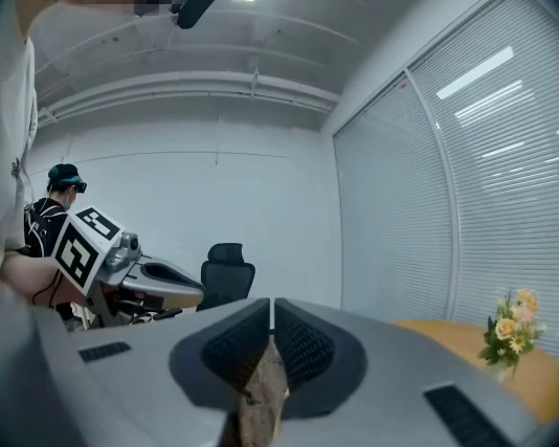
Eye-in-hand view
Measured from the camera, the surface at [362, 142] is 1.29 metres away.
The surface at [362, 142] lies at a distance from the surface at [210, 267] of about 1.77 metres.
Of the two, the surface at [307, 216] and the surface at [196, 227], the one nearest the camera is the surface at [196, 227].
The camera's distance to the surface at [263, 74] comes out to 1.54 metres.
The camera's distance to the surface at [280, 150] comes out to 1.80 metres.
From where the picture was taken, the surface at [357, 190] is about 1.41 metres away.
